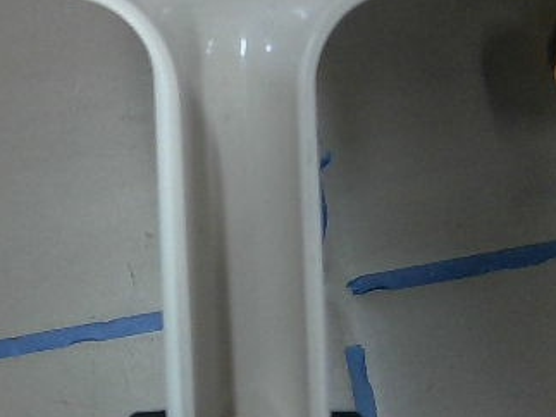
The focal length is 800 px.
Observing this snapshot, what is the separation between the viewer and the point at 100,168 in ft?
1.25

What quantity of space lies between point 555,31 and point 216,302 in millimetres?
277

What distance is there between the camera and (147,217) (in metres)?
0.39

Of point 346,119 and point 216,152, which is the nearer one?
point 216,152

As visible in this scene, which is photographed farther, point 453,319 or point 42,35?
point 453,319

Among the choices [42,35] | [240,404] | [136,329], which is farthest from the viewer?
[136,329]

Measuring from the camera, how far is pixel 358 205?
1.275 feet

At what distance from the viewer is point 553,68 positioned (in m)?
0.38

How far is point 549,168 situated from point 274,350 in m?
0.27

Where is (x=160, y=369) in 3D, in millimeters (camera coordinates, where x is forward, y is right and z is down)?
(402, -59, 81)

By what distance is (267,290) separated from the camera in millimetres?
154

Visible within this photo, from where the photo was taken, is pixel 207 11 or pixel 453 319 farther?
pixel 453 319

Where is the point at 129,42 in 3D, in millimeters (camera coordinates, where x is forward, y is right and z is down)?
(370, -70, -79)

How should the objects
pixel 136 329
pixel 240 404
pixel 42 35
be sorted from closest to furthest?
pixel 240 404, pixel 42 35, pixel 136 329

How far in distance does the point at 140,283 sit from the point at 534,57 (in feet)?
0.70

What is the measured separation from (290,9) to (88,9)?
9.27 inches

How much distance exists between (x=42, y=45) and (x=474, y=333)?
250mm

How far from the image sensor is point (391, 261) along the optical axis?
394 mm

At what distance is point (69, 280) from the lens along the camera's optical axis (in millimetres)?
392

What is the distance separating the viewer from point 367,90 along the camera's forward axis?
378 millimetres

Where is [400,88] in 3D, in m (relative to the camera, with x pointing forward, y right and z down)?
(0.378, 0.056, -0.056)

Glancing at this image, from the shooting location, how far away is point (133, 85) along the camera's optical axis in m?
0.37

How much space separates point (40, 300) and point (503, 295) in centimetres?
22.6
